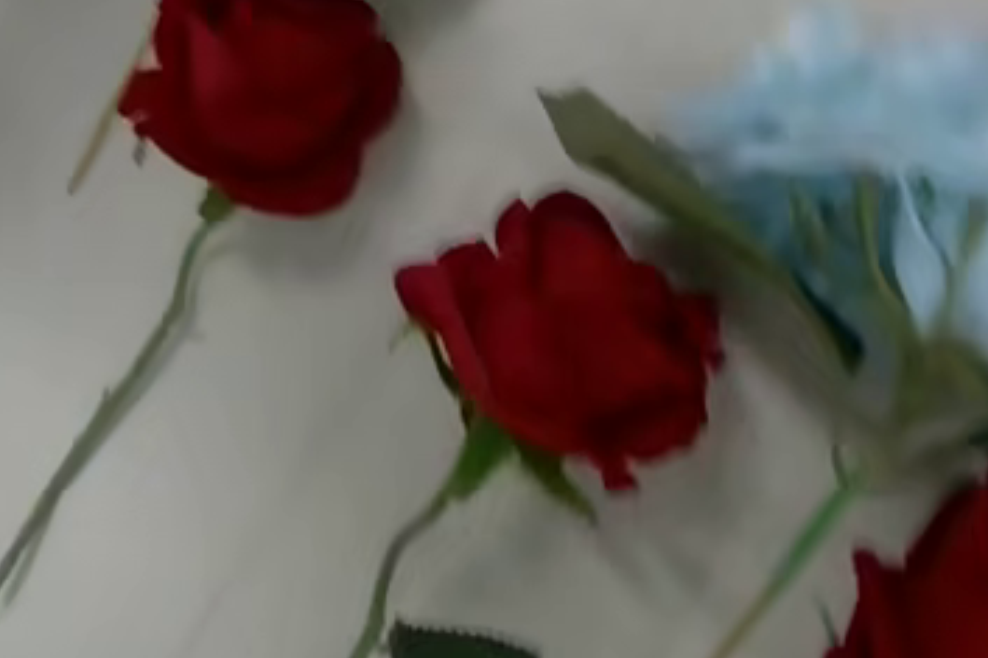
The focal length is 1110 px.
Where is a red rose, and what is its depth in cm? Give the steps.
Location: (272, 93)
Opposite edges: (155, 41), (386, 128)
Size in pixels = sqrt((386 - 155)^2 + (128 - 41)^2) = 247 px
True size ≈ 8.5 cm
Depth = focal length * true size / size in pixels = 1110 * 8.5 / 247 = 38.2 cm
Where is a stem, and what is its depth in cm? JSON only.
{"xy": [832, 505], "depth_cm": 29.5}
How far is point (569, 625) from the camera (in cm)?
34.3
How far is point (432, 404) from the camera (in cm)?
38.0
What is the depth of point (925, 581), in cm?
25.0
